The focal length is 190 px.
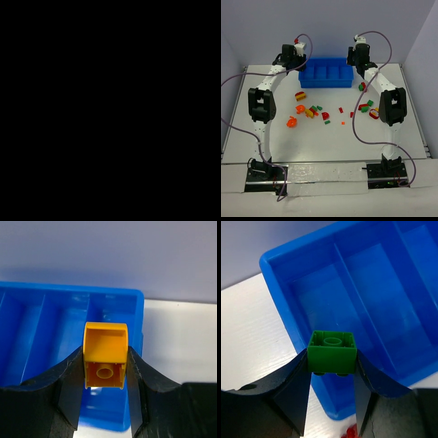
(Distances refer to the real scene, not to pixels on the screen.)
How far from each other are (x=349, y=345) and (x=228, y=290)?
0.238 m

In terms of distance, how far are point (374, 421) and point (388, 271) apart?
271mm

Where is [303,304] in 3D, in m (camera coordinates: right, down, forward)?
(-0.039, -0.037, 0.284)

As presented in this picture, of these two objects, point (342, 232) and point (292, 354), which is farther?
point (292, 354)

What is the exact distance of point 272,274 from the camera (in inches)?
8.18

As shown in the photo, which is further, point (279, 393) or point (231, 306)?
point (231, 306)

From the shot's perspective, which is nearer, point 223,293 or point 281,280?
point 281,280

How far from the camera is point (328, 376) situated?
0.271 meters

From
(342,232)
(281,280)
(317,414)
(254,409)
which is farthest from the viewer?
(317,414)

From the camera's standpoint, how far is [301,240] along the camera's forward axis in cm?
20.9

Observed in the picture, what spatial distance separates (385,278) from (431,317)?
9.0 cm

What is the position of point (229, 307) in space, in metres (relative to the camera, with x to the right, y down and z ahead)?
(-0.152, -0.033, 0.292)

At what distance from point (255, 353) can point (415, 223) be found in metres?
0.312

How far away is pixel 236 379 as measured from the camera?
283mm

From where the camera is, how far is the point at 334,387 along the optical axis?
270 mm

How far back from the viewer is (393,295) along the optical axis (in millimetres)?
284

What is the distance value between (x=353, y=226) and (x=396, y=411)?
21.7cm

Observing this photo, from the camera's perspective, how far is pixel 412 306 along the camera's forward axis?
11.08 inches

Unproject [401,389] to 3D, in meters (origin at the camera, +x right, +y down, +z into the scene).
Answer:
(0.028, 0.023, 0.071)

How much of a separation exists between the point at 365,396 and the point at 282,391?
1.28 inches

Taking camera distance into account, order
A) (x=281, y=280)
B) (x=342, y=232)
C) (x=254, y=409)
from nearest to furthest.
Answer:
(x=254, y=409)
(x=342, y=232)
(x=281, y=280)

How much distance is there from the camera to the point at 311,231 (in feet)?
0.859

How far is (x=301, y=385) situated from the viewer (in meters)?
0.102
